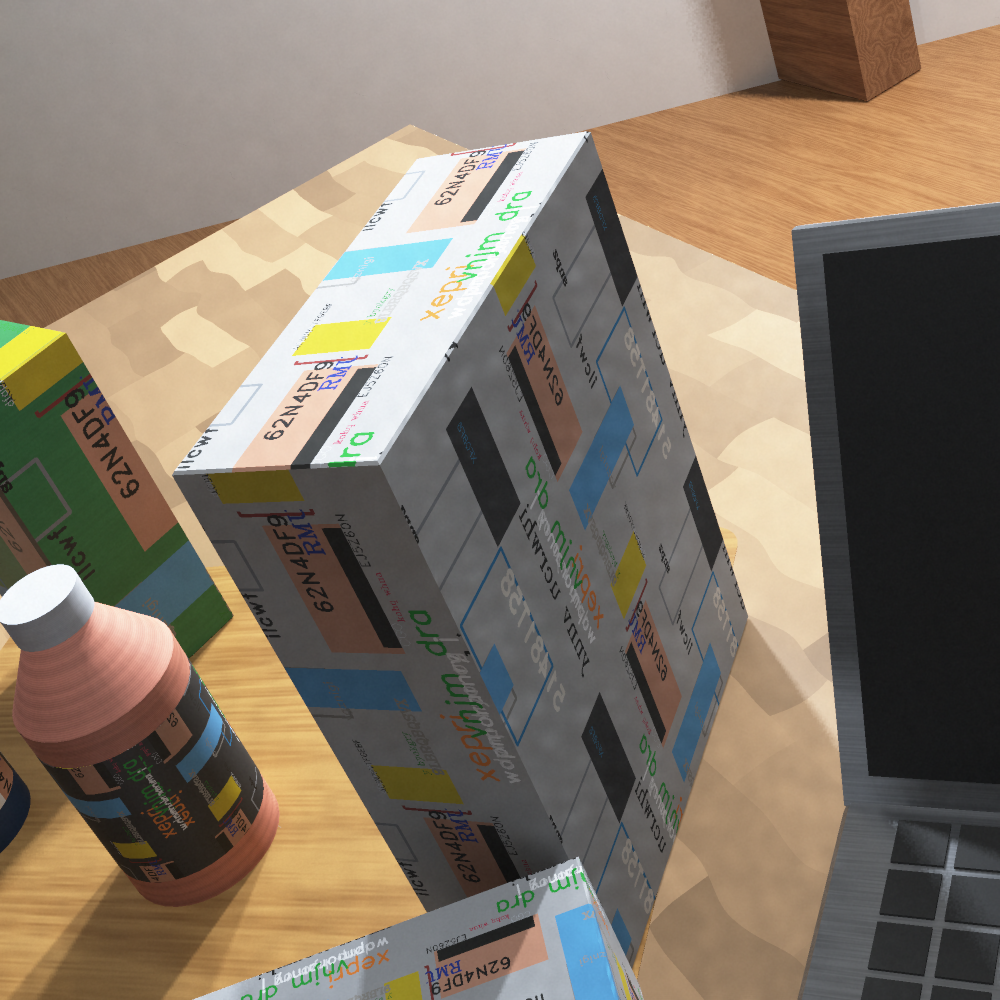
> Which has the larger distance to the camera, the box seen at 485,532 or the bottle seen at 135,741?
Looks like the bottle.
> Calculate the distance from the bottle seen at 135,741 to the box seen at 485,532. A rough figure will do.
About 19 cm.
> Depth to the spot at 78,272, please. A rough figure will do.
I'd estimate 315 cm.
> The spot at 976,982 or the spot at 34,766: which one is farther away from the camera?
It would be the spot at 34,766.
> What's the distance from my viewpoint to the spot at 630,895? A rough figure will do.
47 cm.
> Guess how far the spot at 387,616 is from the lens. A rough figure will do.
Estimated at 39 cm.
